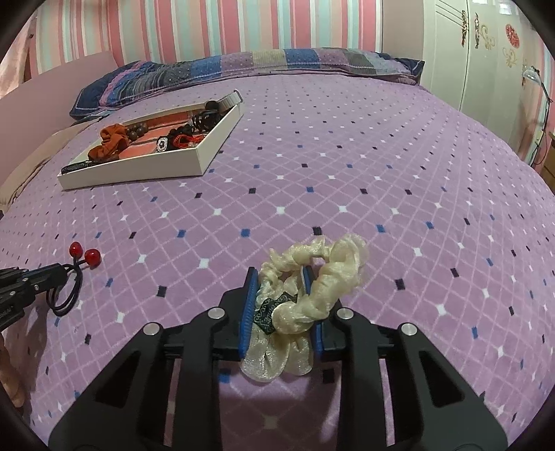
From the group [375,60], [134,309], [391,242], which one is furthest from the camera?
[375,60]

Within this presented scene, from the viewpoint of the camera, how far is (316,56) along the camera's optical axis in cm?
83.3

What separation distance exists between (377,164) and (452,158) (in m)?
0.163

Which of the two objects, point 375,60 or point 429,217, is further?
point 375,60

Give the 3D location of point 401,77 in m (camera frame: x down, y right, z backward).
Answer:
(-0.800, 0.695, -0.846)

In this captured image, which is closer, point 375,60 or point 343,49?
point 375,60

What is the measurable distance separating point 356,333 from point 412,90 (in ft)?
3.603

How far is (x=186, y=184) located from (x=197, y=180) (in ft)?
0.040

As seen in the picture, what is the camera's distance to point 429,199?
7.00 inches

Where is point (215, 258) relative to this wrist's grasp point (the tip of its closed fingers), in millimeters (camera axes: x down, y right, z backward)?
(-11, -43, -14)

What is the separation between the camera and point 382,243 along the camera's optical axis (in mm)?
146

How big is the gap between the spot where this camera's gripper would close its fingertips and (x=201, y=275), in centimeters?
5.1

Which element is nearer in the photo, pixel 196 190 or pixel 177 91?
pixel 196 190

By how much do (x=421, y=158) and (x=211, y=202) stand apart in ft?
0.902

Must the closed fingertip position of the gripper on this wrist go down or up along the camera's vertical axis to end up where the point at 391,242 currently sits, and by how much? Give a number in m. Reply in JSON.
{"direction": "up", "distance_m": 0.020}

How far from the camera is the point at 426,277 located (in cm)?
11.8

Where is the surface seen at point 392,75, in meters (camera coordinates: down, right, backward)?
(-0.798, 0.634, -0.849)

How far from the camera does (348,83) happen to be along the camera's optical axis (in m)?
0.645

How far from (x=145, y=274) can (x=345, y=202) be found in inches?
6.79

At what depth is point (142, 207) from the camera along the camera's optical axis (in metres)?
0.188

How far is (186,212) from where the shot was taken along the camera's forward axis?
0.585 feet

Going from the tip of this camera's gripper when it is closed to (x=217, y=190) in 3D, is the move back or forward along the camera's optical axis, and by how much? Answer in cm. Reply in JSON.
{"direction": "forward", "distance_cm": 7.1}

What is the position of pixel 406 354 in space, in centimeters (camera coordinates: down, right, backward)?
(4.5, 4.3, -5.1)

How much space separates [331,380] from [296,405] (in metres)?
0.022

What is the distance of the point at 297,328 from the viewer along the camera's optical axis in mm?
81

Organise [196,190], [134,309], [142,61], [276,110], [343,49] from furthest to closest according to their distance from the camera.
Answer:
[142,61] > [343,49] > [276,110] > [196,190] > [134,309]

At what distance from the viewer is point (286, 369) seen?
8.4 cm
